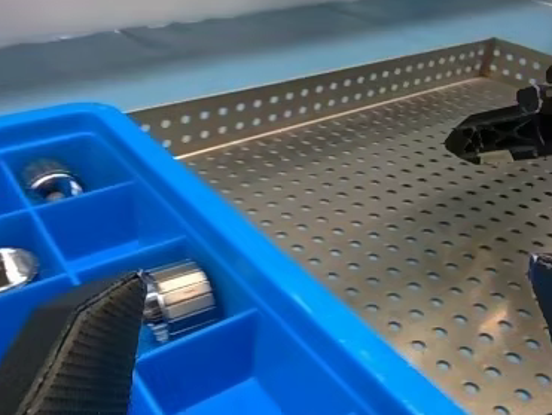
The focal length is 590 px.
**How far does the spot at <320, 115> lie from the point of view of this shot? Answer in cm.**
roughly 47.8 centimetres

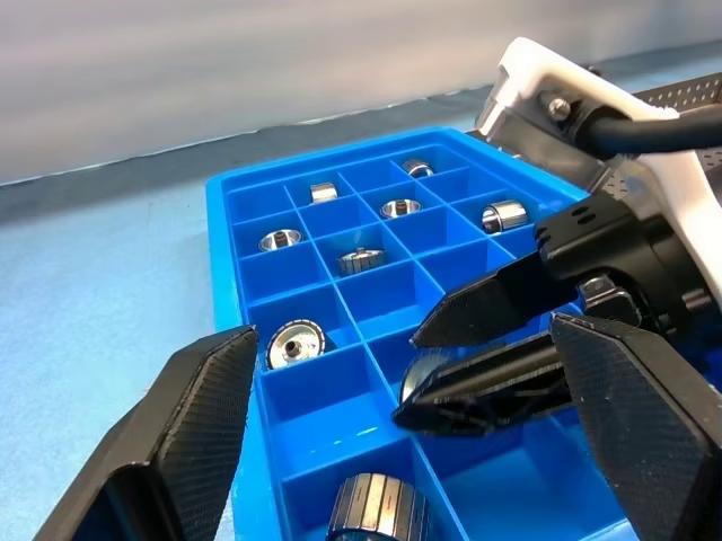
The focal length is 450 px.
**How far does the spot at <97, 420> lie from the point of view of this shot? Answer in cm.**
roughly 26.3 centimetres

